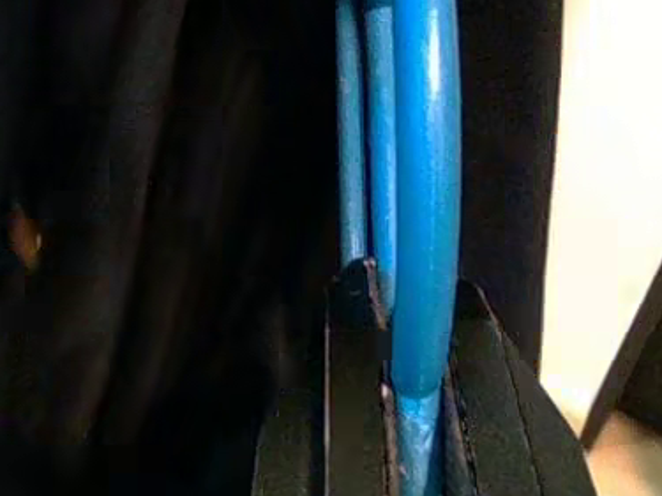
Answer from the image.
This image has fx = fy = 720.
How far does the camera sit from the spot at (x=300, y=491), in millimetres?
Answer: About 71 millimetres.
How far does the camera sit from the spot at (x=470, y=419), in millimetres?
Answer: About 75 millimetres.
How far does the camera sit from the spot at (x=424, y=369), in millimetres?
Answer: About 75 millimetres.
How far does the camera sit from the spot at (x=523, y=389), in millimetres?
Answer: About 78 millimetres.
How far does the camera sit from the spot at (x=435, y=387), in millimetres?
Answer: About 77 millimetres.
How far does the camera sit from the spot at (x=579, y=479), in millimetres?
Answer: About 71 millimetres.
